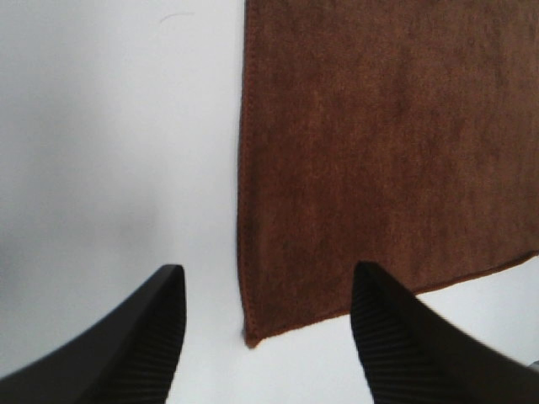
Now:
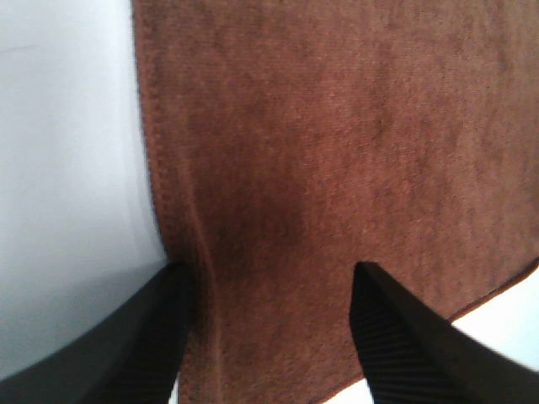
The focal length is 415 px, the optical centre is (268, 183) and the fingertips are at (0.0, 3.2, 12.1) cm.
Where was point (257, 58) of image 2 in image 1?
[317, 42]
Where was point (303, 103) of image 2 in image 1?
[345, 79]
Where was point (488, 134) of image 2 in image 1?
[487, 133]
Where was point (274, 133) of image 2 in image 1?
[325, 97]
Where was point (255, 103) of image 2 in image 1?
[314, 74]
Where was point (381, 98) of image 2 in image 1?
[401, 86]
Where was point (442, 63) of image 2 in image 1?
[449, 69]
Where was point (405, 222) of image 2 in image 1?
[417, 188]
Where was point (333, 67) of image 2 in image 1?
[367, 58]
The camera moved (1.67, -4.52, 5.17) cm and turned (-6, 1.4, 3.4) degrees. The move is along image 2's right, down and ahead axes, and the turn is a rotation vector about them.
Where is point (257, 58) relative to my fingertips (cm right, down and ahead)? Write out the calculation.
Same point in image 1: (317, 42)
Lens distortion: small
Without the rotation = (317, 42) rotated by (6, -1.4, -3.4) degrees = (299, -11)
Disparity in y = -11 - 58 = -69 px
Pixels from centre = -11 - 183 = -194 px
Depth = (focal length · move down - pixels from centre · move ahead) / disparity = (415 · (-4.52) - (-194) · 5.17) / (-69) = (-1875.8 - (-1002.98)) / (-69) = -872.82 / (-69) = 12.6 cm
Right of the camera = (x - centre x) · depth / focal length = (257 - 268) · 12.6 / 415 = -0.3 cm
Down from the camera = (y - centre y) · depth / focal length = (58 - 183) · 12.6 / 415 = -3.8 cm
Offset = (right, down, depth) - fingertips = (-0.3, -3.8, 12.6) - (0.0, 3.2, 12.1) = (-0.3, -7.0, 0.5) cm
Would the fingertips close on that exact spot? no
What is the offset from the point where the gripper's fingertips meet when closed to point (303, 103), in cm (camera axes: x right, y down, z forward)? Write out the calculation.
Same point in image 1: (345, 79)
Lens distortion: small
Without the rotation = (345, 79) rotated by (6, -1.4, -3.4) degrees = (329, 28)
Disparity in y = 28 - 103 = -75 px
Pixels from centre = 28 - 183 = -155 px
Depth = (focal length · move down - pixels from centre · move ahead) / disparity = (415 · (-4.52) - (-155) · 5.17) / (-75) = (-1875.8 - (-801.35)) / (-75) = -1074.45 / (-75) = 14.3 cm
Right of the camera = (x - centre x) · depth / focal length = (303 - 268) · 14.3 / 415 = 1.2 cm
Down from the camera = (y - centre y) · depth / focal length = (103 - 183) · 14.3 / 415 = -2.8 cm
Offset = (right, down, depth) - fingertips = (1.2, -2.8, 14.3) - (0.0, 3.2, 12.1) = (1.2, -6.0, 2.2) cm
Would the fingertips close on that exact spot? no
